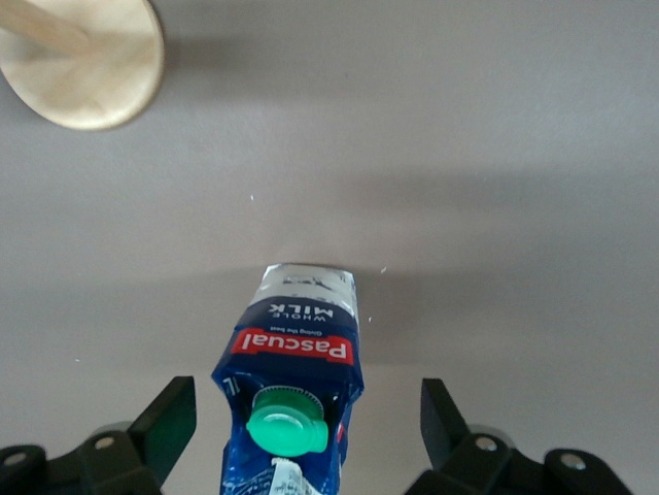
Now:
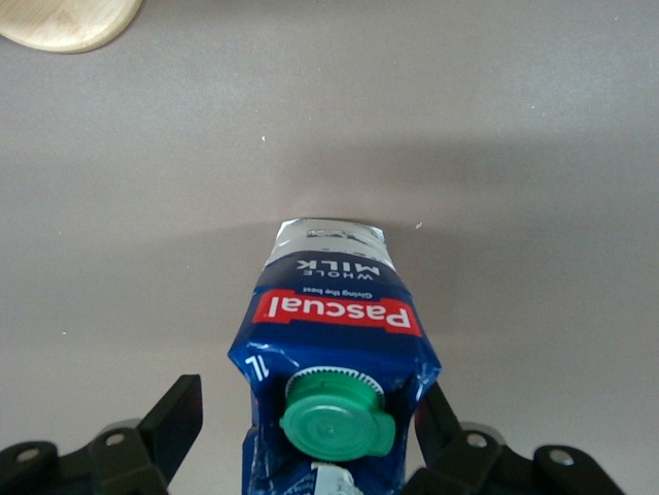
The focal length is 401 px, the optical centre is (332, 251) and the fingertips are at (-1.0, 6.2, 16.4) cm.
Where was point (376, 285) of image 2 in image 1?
[327, 325]
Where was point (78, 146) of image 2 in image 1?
[98, 203]
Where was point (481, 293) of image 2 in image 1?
[440, 326]
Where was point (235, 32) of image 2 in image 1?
[230, 114]
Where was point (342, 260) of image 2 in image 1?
[305, 304]
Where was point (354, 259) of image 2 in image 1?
[315, 303]
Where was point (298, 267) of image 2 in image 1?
[269, 310]
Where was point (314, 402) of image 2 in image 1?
[272, 412]
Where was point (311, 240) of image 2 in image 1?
[285, 286]
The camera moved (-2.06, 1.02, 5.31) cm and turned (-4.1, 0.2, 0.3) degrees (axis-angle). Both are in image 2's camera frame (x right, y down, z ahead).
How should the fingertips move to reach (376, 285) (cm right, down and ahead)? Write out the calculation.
Same point in image 1: (327, 325)
Lens distortion: small
Without the rotation = (327, 325) rotated by (4.1, -0.2, -0.3) degrees = (326, 296)
Disparity in x = 326 − 376 = -50 px
Pixels from centre = 326 − 332 = -6 px
Depth = (focal length × move right − pixels from centre × move ahead) / disparity = (401 × (-2.06) − (-6) × 5.31) / (-50) = (-826.06 − (-31.86)) / (-50) = -794.2 / (-50) = 15.9 cm
Right of the camera = (x − centre x) × depth / focal length = (376 − 332) × 15.9 / 401 = 1.7 cm
Down from the camera = (y − centre y) × depth / focal length = (285 − 251) × 15.9 / 401 = 1.3 cm
Offset = (right, down, depth) − fingertips = (1.7, 1.3, 15.9) − (-1.0, 6.2, 16.4) = (2.7, -4.9, -0.5) cm
Between the fingers? no
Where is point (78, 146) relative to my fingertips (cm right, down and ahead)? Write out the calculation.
Same point in image 1: (98, 203)
Lens distortion: small
Without the rotation = (98, 203) rotated by (4.1, -0.2, -0.3) degrees = (93, 175)
Disparity in y = 175 − 146 = 29 px
Pixels from centre = 175 − 251 = -76 px
Depth = (focal length × move down − pixels from centre × move ahead) / disparity = (401 × 1.02 − (-76) × 5.31) / 29 = (409.02 − (-403.56)) / 29 = 812.58 / 29 = 28.0 cm
Right of the camera ≈ -18.0 cm
Down from the camera ≈ -7.4 cm
Offset = (right, down, depth) − fingertips = (-18.0, -7.4, 28.0) − (-1.0, 6.2, 16.4) = (-17.0, -13.6, 11.6) cm
Between the fingers? no
